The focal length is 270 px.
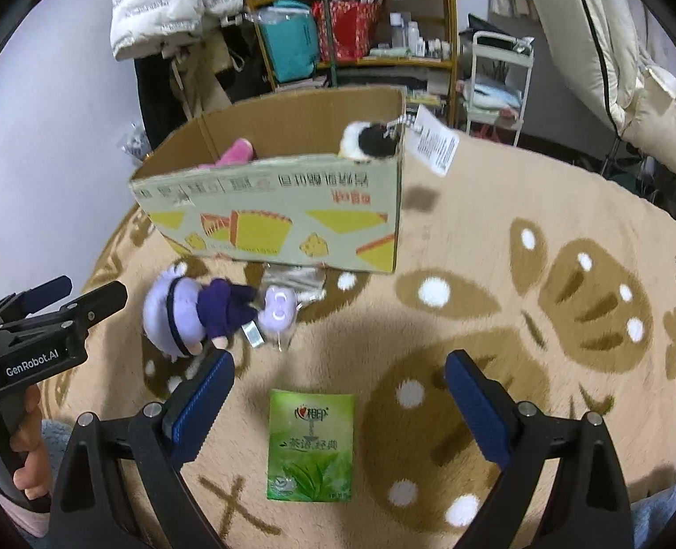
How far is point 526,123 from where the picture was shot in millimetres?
931

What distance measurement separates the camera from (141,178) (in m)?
0.207

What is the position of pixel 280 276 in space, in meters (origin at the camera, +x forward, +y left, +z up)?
(0.243, 0.052, -0.002)

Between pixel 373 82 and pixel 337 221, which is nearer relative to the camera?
pixel 337 221

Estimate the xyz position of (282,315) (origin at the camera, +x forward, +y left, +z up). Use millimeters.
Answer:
(218, 45, -34)

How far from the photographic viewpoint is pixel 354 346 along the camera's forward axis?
20.4 cm

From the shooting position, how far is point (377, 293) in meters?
0.226

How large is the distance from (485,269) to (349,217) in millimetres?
136

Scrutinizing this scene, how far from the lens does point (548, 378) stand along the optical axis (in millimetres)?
158

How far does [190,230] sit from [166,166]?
8.9 centimetres

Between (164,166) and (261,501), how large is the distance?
0.326 m

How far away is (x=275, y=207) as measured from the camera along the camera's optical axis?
0.187m

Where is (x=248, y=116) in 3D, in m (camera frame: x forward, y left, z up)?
(0.265, 0.103, 0.182)

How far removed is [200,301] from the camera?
0.203 meters

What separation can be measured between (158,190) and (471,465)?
32.6cm

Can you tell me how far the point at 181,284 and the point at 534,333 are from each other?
300 mm

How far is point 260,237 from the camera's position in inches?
8.71

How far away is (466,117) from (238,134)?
76.9cm

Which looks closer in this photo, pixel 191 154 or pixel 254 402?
pixel 254 402

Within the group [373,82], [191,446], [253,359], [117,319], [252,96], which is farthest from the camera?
[252,96]

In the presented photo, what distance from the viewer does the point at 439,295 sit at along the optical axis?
0.709 feet

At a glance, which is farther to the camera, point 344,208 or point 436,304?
point 436,304

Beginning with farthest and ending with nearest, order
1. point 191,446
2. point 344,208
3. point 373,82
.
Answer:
point 373,82 → point 344,208 → point 191,446
